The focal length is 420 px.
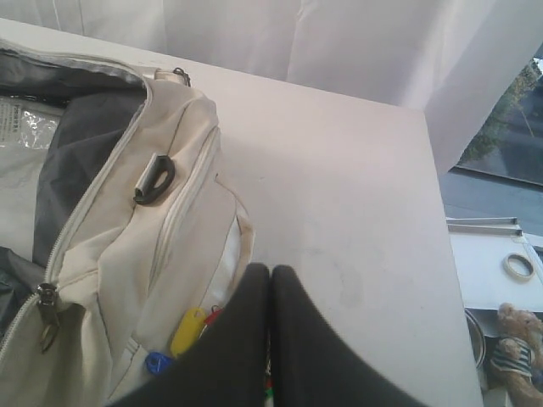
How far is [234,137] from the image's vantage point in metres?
0.651

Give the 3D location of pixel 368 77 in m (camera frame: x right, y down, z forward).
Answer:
(0.194, -0.214, 0.827)

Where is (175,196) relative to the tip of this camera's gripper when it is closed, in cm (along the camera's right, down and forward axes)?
(-7.7, -2.4, 22.1)

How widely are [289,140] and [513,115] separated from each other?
1.789m

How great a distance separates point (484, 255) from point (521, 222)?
304mm

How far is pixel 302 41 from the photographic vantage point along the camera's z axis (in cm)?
78.0

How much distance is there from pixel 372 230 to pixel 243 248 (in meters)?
0.191

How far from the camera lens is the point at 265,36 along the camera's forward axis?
782 mm

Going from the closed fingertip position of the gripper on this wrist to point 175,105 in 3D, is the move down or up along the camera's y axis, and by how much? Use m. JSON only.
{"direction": "up", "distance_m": 0.109}

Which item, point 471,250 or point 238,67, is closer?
point 238,67

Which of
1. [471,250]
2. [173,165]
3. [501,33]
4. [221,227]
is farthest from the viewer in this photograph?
[471,250]

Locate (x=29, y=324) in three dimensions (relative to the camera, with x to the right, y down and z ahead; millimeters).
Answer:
(-168, 96, 294)

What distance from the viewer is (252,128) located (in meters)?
0.672

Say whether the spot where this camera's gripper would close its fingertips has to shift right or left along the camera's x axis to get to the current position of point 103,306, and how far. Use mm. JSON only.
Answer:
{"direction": "left", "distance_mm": 113}

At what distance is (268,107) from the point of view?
71.3 cm

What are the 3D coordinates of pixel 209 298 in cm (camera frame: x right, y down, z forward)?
(-6.3, 11.7, 43.5)

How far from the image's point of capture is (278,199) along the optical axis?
584 mm

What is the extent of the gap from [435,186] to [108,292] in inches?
20.63

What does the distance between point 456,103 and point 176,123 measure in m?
0.635

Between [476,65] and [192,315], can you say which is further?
[476,65]

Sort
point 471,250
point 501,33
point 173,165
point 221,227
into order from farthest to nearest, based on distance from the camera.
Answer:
point 471,250
point 501,33
point 221,227
point 173,165

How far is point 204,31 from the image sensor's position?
0.790 m

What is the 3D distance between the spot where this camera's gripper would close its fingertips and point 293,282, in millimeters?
19

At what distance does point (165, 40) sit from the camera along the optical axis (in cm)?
81.1

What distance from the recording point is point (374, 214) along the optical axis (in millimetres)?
596

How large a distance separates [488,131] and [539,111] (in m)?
0.403

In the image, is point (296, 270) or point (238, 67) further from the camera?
point (238, 67)
